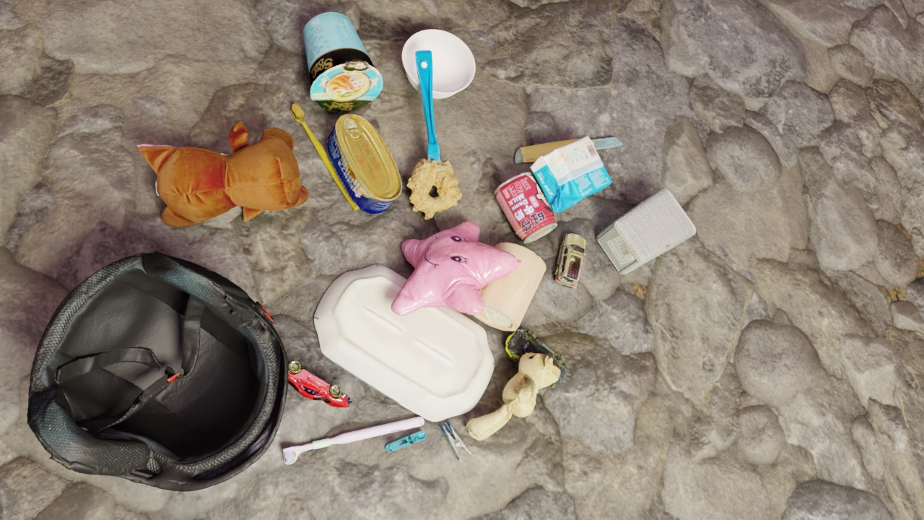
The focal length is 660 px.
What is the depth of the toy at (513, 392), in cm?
91.1
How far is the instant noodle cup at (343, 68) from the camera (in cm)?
100.6
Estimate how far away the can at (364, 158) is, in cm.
97.7
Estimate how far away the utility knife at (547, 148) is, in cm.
111.4
